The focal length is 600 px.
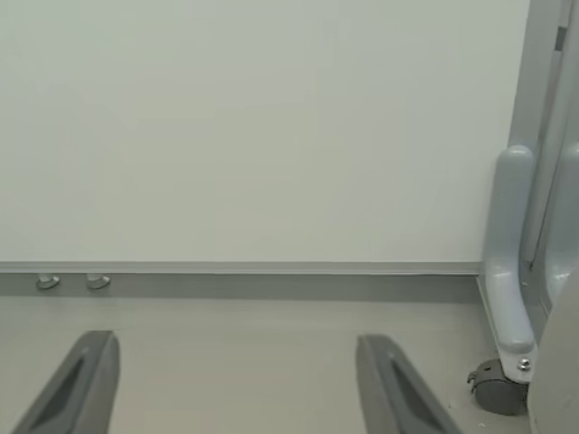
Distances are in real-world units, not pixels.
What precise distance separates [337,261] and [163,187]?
252 millimetres

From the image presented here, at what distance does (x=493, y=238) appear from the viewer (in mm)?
763

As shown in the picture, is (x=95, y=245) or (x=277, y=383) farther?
(x=95, y=245)

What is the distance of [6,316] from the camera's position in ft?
2.891

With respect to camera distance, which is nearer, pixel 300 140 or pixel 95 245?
pixel 300 140

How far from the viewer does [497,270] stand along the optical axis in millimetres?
762

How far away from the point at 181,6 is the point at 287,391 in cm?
45.8

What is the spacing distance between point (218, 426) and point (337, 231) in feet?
0.964

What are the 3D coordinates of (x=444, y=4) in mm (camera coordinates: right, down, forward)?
(154, -212, 660)

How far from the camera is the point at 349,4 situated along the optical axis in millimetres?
665

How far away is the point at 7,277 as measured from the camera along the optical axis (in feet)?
3.203

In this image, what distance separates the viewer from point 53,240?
84.2 centimetres

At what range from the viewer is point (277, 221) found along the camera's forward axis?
2.611 feet

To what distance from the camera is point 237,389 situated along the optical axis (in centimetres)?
71.9

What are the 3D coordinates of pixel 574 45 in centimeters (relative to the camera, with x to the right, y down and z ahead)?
(28.6, -17.0, 66.8)

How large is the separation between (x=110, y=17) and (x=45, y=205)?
279 mm

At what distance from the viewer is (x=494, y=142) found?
0.723 meters

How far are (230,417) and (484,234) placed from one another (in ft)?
1.251

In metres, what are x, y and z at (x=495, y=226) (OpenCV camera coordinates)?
(0.245, 0.014, 0.758)

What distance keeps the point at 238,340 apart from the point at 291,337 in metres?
0.073
